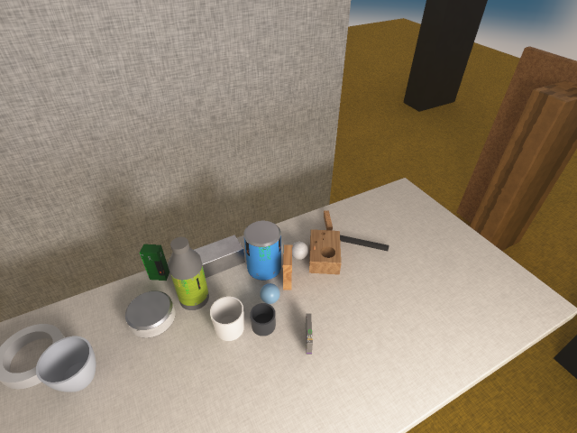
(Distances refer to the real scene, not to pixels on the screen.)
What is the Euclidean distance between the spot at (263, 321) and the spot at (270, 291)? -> 57 mm
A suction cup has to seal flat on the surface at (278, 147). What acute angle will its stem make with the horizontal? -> 0 degrees
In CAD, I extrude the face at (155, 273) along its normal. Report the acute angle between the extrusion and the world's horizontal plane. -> 0 degrees
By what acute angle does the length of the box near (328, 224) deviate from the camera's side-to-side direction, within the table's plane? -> 86 degrees
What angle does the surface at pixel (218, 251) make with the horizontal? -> 0 degrees
